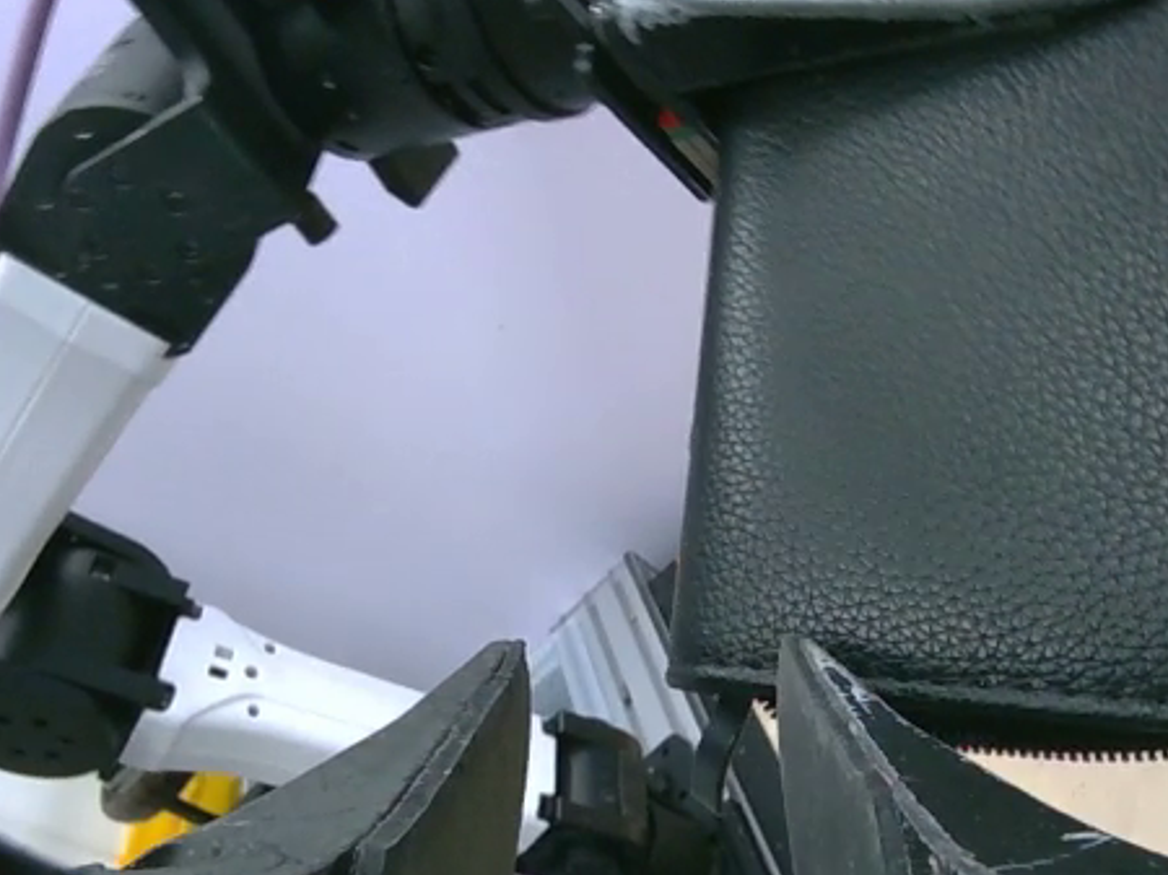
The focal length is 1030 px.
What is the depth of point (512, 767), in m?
0.133
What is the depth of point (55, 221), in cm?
26.0
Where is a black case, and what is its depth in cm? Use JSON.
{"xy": [1057, 406], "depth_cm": 14.1}
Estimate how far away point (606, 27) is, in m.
0.176
